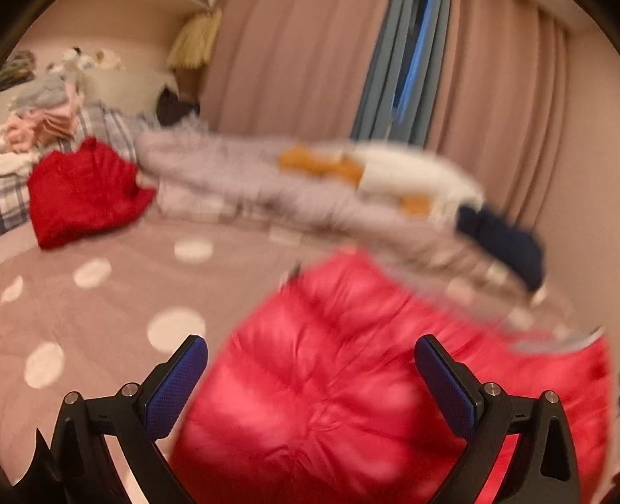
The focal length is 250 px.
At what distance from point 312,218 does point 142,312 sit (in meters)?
0.364

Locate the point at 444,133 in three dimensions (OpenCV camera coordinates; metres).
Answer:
(0.676, -0.615, 1.024)

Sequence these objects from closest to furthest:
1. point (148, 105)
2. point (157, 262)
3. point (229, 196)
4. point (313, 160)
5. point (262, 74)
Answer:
point (157, 262)
point (229, 196)
point (313, 160)
point (148, 105)
point (262, 74)

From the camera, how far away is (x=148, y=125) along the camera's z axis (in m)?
0.765

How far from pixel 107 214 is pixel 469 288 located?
2.426 ft

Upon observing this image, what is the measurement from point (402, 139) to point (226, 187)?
94.5 cm

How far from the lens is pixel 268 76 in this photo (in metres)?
1.113

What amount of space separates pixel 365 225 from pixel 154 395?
465 mm

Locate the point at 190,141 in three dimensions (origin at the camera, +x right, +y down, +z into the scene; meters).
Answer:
(-0.439, -0.412, 0.770)

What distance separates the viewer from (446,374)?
0.078 metres

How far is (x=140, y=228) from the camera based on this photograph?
0.392 metres

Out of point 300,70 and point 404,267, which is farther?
point 300,70

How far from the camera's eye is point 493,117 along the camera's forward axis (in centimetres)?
90.4

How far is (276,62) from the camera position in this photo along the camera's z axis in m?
1.069

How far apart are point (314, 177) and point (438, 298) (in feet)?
1.522

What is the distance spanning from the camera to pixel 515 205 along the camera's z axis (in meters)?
1.068

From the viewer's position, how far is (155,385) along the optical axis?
0.065 m

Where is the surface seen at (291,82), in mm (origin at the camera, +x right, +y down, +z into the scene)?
(-102, -927, 1115)

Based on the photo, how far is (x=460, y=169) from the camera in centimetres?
108.4

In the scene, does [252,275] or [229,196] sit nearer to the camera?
[252,275]

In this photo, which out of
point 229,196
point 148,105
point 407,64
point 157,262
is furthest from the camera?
point 407,64

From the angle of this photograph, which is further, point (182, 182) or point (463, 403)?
point (182, 182)

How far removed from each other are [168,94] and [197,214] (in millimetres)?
904
